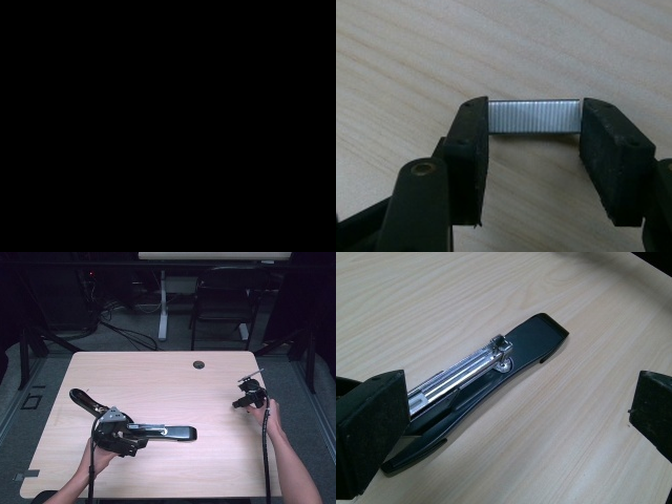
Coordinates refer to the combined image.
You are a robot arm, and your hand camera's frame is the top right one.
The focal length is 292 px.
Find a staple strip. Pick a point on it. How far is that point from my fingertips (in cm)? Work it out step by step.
Where the fingertips would meet: pixel (533, 119), depth ≈ 11.2 cm
Staple strip: pixel (533, 117), depth ≈ 9.3 cm
Forward = object depth − fingertip depth = 9.3 − 11.2 = -1.9 cm
Right of the fingertips ≈ -0.2 cm
Down from the fingertips ≈ -0.2 cm
Total distance = √(forward² + right² + down²) = √((-1.9)² + (-0.2)² + (-0.2)²) = 1.9 cm
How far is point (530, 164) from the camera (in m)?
0.115
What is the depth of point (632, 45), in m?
0.121
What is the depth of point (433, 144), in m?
0.117
